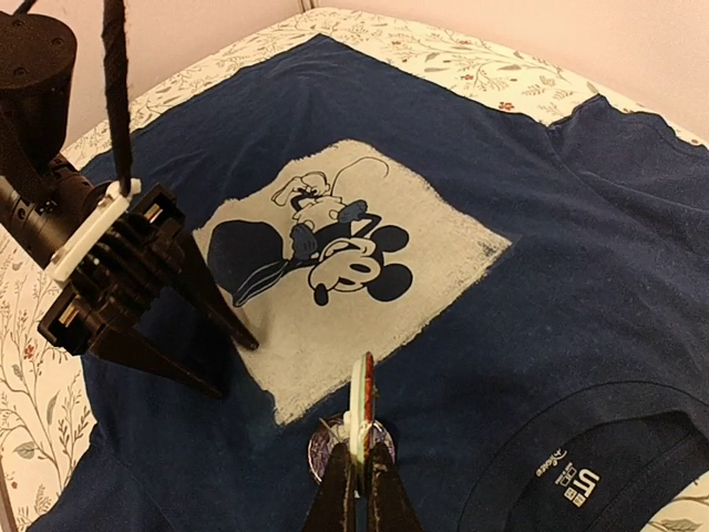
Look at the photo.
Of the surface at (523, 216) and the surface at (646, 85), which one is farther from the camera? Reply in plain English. Seen from the camera, of the surface at (646, 85) and the surface at (523, 216) the further one is the surface at (646, 85).
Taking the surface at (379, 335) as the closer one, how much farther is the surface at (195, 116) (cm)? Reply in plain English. Relative to the surface at (379, 335), the surface at (195, 116) is further back by 20.3 cm.
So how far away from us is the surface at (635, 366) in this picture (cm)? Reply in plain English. The distance from the camera to the surface at (635, 366) comes out to 16.7 cm.
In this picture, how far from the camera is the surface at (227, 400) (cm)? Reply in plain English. The surface at (227, 400) is at a depth of 19.8 cm.
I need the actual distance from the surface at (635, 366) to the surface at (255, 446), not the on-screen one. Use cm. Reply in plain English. The direct distance between the surface at (635, 366) and the surface at (255, 446) works out to 21.4 cm.
